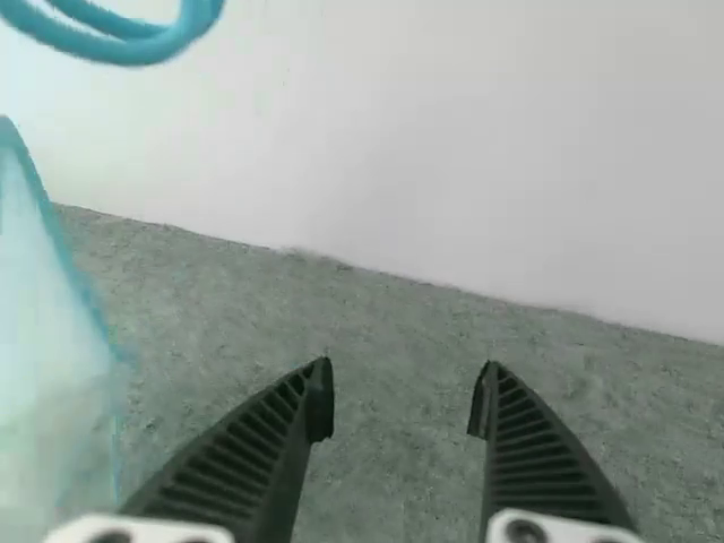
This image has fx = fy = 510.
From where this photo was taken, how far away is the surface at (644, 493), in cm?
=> 34.6
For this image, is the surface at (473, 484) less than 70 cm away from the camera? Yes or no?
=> Yes.
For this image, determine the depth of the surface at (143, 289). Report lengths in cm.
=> 47.0
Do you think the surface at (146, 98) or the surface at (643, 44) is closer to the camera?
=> surface at (643, 44)
